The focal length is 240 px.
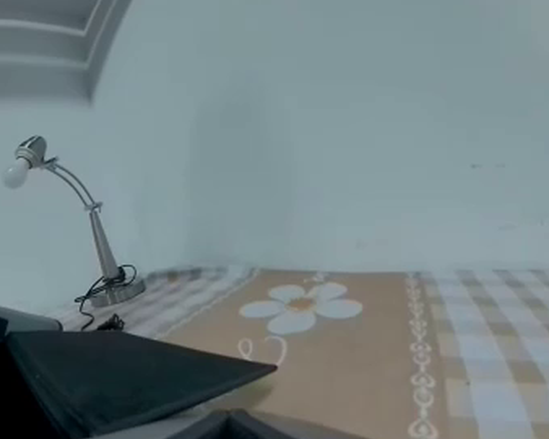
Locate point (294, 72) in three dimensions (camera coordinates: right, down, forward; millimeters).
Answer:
(47, -294, 489)

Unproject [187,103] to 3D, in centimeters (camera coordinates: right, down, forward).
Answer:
(-20.5, -30.2, 59.7)

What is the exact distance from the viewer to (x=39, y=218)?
1.807 ft

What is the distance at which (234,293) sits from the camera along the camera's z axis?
43.4 cm

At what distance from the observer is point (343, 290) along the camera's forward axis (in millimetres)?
378

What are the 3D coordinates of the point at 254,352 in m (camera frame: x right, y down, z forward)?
(-0.018, 0.137, 0.229)

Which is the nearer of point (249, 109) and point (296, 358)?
point (296, 358)

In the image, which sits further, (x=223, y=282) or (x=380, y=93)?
(x=223, y=282)

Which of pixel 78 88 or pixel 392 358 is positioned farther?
pixel 78 88

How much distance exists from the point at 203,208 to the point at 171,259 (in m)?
0.203

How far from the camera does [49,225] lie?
1.879 feet

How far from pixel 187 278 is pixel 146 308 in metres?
0.173

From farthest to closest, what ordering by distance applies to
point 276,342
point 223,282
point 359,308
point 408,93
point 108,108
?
1. point 108,108
2. point 223,282
3. point 408,93
4. point 359,308
5. point 276,342

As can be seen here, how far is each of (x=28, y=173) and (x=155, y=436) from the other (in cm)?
53.6

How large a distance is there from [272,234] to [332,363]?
367 millimetres

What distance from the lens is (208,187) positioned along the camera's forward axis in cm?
60.0

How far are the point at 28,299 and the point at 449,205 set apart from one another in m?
1.027

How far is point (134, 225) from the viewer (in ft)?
2.420

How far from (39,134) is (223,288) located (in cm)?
78.7

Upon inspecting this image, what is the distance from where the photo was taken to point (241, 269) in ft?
1.847

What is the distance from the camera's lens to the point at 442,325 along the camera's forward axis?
232 mm

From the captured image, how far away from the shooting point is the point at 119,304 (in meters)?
0.456

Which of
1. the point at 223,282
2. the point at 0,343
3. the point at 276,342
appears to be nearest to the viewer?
the point at 0,343
